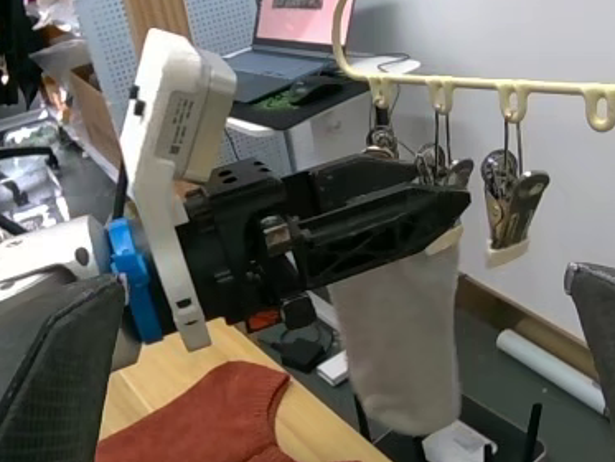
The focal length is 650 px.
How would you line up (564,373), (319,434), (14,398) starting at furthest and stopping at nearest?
1. (564,373)
2. (319,434)
3. (14,398)

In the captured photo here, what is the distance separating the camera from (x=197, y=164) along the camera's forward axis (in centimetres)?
22.8

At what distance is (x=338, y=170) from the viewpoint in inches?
11.21

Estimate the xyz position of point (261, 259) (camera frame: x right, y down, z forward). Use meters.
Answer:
(-0.017, 0.011, 0.240)

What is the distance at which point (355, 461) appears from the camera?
41.1 cm

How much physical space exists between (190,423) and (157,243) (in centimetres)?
27.8

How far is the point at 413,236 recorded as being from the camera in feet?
0.834

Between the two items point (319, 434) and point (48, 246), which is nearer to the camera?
point (48, 246)

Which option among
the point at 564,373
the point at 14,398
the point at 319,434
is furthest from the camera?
the point at 564,373

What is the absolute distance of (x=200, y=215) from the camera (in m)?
0.237

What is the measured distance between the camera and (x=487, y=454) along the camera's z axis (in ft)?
3.342

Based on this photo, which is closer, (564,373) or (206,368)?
(206,368)

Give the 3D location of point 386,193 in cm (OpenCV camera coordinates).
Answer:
(3.1, -1.5, 25.4)

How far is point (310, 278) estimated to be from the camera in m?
0.246

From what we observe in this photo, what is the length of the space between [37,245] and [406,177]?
0.158 meters

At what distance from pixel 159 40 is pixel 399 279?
5.83 inches

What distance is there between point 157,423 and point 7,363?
0.430 meters

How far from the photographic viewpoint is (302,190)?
11.03 inches

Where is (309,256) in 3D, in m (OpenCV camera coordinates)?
(0.001, 0.009, 0.242)

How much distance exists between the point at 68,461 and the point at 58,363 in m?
0.013

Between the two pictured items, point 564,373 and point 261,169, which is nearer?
point 261,169

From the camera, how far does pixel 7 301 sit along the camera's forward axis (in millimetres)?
217
